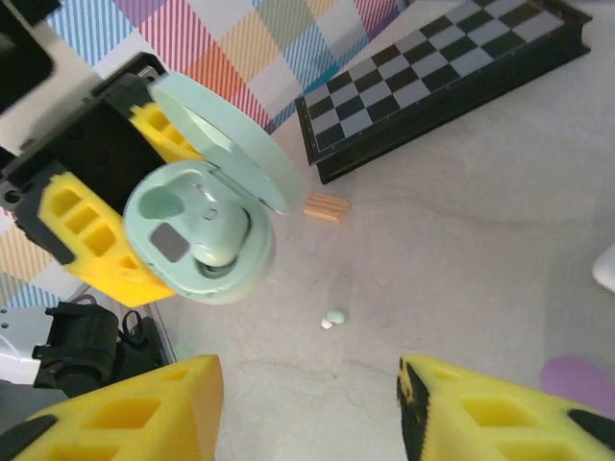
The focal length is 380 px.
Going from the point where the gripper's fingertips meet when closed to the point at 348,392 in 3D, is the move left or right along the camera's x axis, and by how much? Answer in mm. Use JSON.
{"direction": "right", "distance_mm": 41}

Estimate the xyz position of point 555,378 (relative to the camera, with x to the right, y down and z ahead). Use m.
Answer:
(0.177, 0.103, 0.262)

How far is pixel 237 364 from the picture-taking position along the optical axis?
43.4 centimetres

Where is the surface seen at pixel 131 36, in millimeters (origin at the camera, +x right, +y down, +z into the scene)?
(-257, -294, 560)

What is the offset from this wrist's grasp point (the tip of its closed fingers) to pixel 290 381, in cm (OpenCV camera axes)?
(-1.4, 12.0, 29.6)

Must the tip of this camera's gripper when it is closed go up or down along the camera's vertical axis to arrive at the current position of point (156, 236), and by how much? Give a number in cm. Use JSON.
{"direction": "up", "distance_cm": 3.3}

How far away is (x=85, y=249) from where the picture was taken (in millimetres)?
132

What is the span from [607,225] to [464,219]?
11.9 cm

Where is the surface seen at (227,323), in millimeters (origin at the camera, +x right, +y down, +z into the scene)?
(-96, 116, 478)

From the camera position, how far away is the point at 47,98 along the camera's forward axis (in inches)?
6.44

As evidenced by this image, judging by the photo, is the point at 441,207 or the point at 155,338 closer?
the point at 441,207

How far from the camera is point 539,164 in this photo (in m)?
0.389

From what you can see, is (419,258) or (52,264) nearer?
(419,258)

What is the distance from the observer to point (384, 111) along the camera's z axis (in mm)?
496

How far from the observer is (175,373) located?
80mm

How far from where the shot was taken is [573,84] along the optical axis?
0.426 metres

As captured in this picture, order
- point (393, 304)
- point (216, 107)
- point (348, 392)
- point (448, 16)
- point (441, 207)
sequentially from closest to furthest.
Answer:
point (216, 107) → point (348, 392) → point (393, 304) → point (441, 207) → point (448, 16)

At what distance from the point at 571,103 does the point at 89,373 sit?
585mm

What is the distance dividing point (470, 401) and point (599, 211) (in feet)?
1.172

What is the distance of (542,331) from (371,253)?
182mm

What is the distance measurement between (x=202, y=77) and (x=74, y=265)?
0.586 meters

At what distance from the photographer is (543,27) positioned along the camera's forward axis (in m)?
0.440

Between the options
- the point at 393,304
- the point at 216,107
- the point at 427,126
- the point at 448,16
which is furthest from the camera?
the point at 448,16

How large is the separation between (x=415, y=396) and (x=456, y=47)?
1.758ft

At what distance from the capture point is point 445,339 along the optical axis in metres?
0.337

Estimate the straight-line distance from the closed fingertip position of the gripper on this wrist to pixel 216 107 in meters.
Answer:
0.071

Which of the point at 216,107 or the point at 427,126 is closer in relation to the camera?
the point at 216,107
